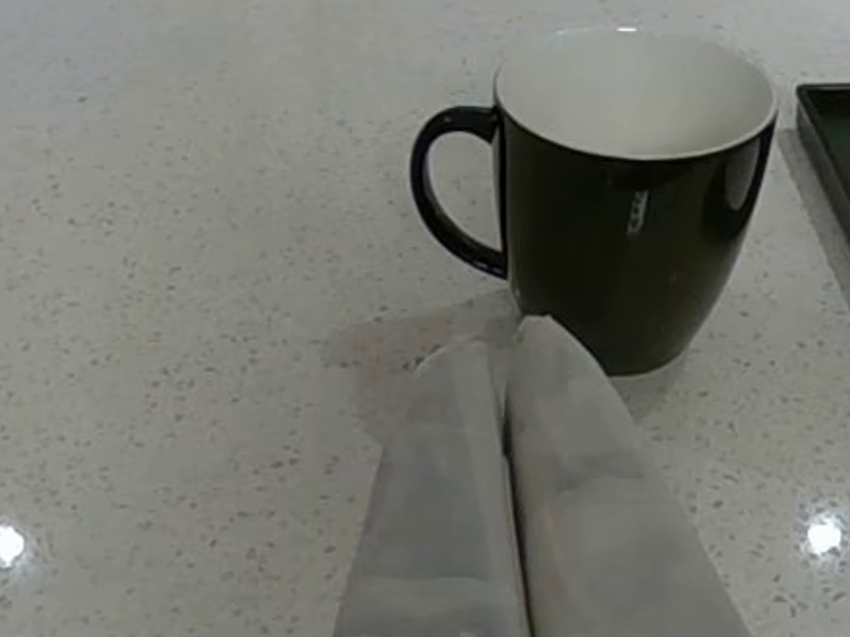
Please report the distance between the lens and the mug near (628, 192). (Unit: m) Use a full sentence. The mug near (628, 192) is at a depth of 0.384 m.
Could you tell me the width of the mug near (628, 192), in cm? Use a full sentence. In reality, the mug near (628, 192) is 9.7 cm wide.
